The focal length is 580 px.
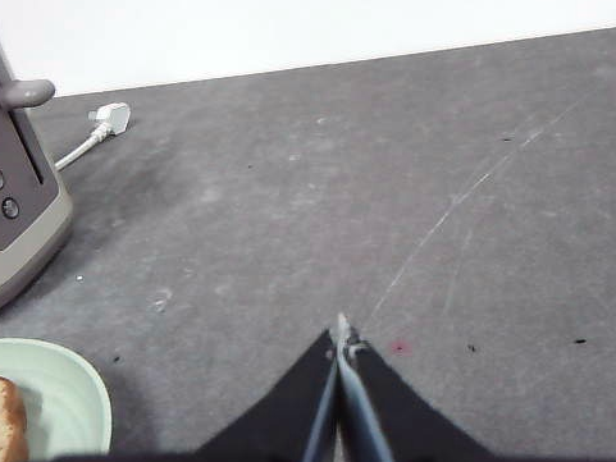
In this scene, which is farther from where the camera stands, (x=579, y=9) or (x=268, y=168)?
(x=579, y=9)

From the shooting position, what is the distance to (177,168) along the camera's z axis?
554 mm

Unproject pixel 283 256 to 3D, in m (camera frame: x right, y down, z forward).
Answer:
(-0.017, 0.017, 0.394)

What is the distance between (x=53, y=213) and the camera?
1.386 feet

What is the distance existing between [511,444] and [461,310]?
88 millimetres

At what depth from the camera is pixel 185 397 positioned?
300 mm

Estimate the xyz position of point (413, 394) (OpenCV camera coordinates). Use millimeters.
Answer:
(18, 28, 97)

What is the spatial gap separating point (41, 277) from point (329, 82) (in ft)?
1.348

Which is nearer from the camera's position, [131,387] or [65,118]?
[131,387]

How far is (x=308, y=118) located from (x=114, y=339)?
0.338 metres

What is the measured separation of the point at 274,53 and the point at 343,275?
498 millimetres

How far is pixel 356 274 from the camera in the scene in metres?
0.363

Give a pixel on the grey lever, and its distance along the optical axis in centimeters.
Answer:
(17, 91), 37.4 centimeters

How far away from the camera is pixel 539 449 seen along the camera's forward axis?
23.7 centimetres

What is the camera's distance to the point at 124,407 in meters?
0.302

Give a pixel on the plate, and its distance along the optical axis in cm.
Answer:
(69, 394), 30.0 cm

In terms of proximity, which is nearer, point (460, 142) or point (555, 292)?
point (555, 292)

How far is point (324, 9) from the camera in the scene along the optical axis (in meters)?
0.740

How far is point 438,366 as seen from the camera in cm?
28.5
